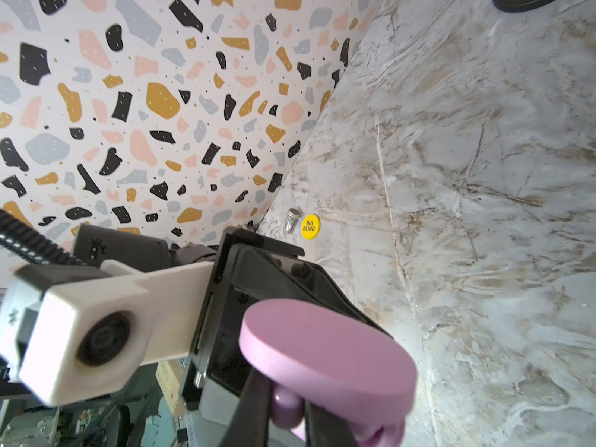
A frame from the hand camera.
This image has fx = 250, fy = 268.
The small rounded pink earbud at 286,404 and the spot at 173,297: distance?
A. 48 mm
B. 147 mm
C. 84 mm
-> C.
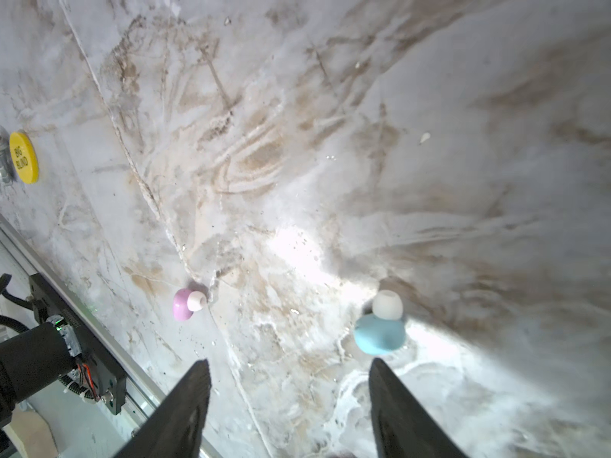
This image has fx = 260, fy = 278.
The blue earbud at 379,336 and the bench at 484,158: distance?
A. 193 mm
B. 47 mm
C. 75 mm
D. 121 mm
-> C.
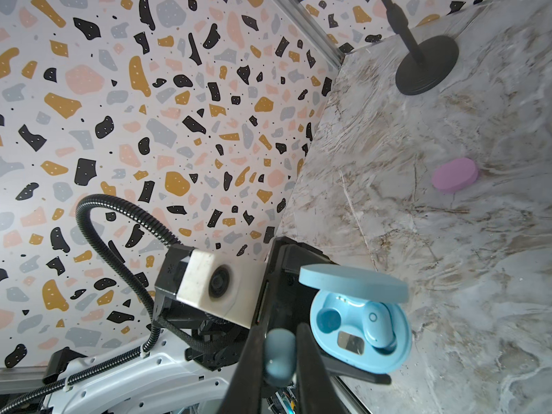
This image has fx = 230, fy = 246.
The pink case at 454,176 and the spot at 432,160: distance?
A. 30 mm
B. 65 mm
-> B.
